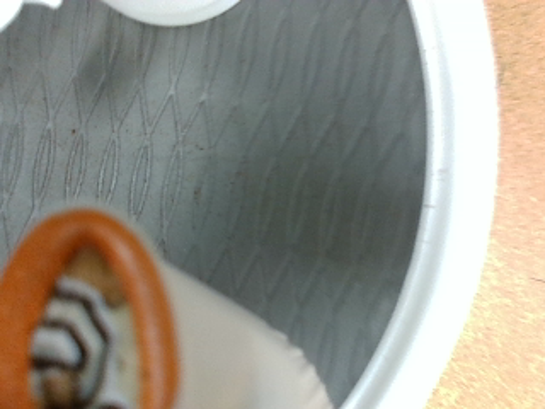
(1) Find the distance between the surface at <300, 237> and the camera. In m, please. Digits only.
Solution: 0.16
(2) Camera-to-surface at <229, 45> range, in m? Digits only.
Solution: 0.15
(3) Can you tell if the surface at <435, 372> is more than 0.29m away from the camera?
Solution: No
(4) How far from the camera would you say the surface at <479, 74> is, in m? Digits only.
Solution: 0.14
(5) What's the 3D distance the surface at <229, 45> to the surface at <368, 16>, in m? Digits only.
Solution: 0.04
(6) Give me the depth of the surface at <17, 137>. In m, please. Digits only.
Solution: 0.16
